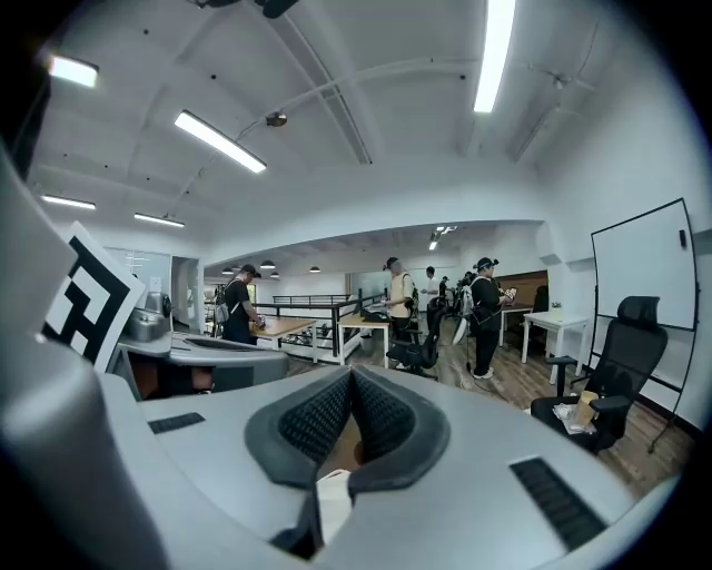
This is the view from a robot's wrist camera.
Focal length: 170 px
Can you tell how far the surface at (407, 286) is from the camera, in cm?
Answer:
235.0 centimetres
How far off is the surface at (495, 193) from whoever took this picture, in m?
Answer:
1.864 metres
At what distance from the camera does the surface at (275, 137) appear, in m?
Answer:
1.903 metres
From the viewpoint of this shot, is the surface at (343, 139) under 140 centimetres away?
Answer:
No
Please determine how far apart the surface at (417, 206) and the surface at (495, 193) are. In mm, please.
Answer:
1233 millimetres
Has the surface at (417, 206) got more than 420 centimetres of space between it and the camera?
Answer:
No
